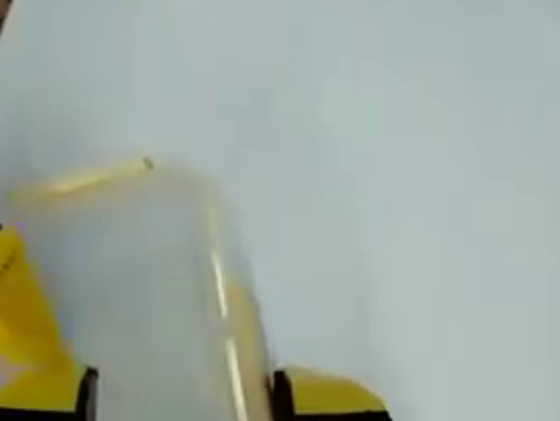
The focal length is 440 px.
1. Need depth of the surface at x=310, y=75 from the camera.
About 26.6cm.
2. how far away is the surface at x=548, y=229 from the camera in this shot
Somewhere near 20.1cm.
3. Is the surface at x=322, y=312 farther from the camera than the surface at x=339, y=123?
no
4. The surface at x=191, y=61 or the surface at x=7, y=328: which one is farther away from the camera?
The surface at x=191, y=61 is the farther one.
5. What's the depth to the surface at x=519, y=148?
It's about 22.5cm away.
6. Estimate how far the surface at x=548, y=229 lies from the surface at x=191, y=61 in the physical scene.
Close to 24.8cm.
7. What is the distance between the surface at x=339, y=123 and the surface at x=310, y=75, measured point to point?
~4.2cm
